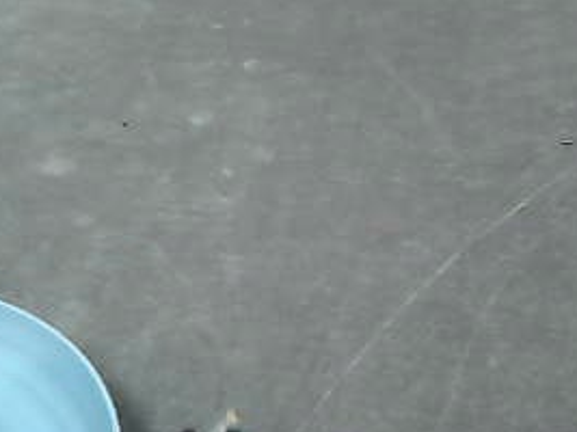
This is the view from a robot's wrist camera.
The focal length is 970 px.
Estimate, in the real 3D scene, the distance from the surface at [500, 178] to the surface at [547, 143]. In centimetres, please.
Answer: 4.6 cm
In three-dimensional space, how far apart are the surface at [238, 143] and the surface at [329, 405] in centimetres?
Answer: 20.0 cm
The plate is how far from the camera in centimetres?
Answer: 30.8 cm
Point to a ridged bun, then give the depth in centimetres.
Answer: No ridged bun in view
